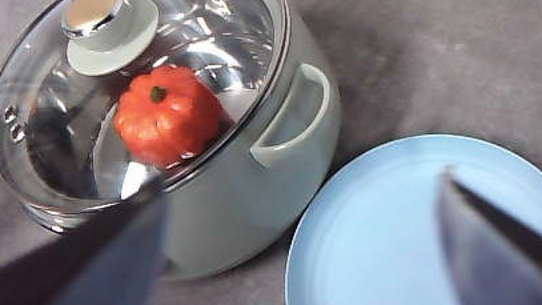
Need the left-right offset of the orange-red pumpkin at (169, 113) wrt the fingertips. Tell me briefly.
Roughly 0.100 meters left for the orange-red pumpkin at (169, 113).
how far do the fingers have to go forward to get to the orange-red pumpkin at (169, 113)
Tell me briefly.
Around 0.294 meters forward.
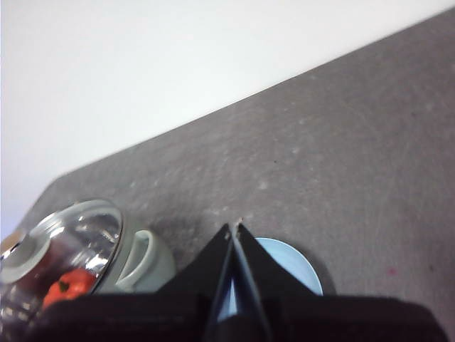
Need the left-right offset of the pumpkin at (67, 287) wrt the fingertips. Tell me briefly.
Roughly 0.215 meters left for the pumpkin at (67, 287).
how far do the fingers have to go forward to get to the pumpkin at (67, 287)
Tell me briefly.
Around 0.221 meters forward.
